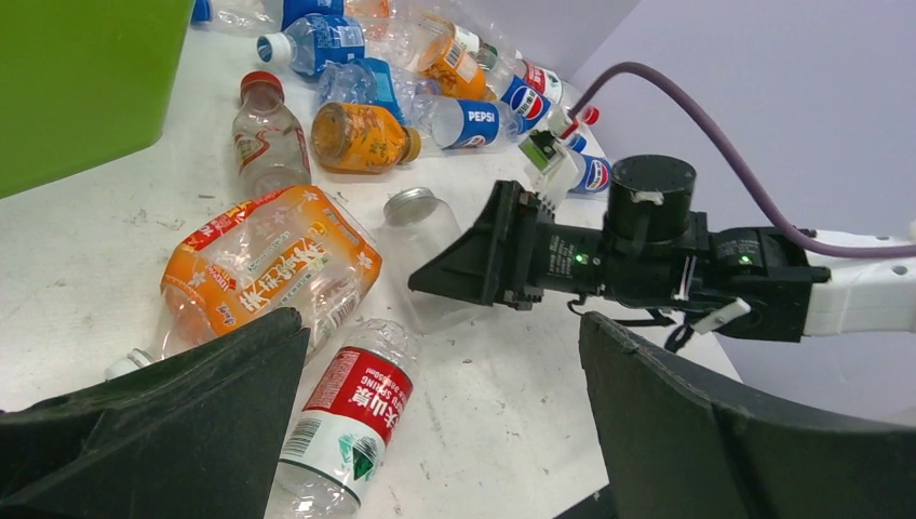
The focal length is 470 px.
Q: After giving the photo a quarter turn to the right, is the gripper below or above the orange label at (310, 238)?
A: Below.
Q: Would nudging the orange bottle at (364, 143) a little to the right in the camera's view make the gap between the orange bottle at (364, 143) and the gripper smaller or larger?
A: Smaller.
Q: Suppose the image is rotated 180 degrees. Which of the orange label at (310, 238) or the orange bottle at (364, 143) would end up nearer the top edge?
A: The orange label.
